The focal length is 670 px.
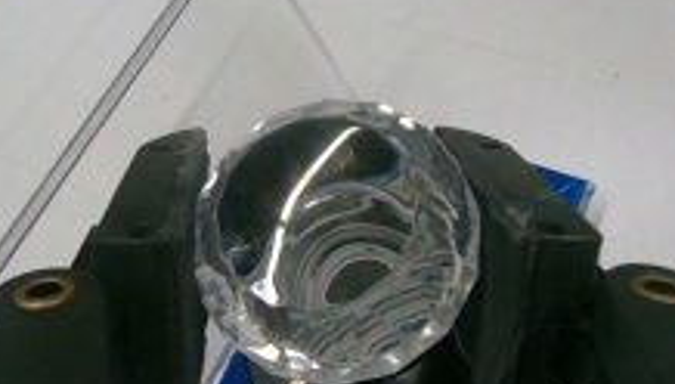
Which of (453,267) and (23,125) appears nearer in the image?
(453,267)

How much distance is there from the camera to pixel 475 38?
0.283 meters

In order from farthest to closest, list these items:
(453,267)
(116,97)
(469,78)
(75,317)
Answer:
(469,78) > (116,97) > (453,267) > (75,317)

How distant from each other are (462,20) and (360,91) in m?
0.054

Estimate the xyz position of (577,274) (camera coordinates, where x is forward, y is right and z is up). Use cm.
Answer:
(8.4, 2.9, -1.0)

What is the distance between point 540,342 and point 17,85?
0.930ft

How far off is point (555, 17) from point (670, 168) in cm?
7.9

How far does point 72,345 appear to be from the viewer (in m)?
0.067

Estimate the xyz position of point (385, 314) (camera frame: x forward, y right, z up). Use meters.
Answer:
(0.095, 0.007, -0.017)

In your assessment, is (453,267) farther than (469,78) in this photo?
No

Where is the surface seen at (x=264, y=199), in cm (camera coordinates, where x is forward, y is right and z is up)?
(10.0, -1.1, -0.1)

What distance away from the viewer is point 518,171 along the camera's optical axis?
0.100 meters

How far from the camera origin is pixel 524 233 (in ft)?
0.274

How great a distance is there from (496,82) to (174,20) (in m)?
0.139

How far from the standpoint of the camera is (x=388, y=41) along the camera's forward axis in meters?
0.288

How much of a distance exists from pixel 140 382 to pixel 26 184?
219 mm

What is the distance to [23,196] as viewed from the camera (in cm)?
27.1

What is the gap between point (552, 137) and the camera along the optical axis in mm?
257

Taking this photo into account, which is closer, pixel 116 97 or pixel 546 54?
pixel 116 97

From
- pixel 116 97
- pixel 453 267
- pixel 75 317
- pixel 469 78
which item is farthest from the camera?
pixel 469 78

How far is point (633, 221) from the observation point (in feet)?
0.777

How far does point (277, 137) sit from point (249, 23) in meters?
0.116

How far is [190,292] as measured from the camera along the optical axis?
88 mm
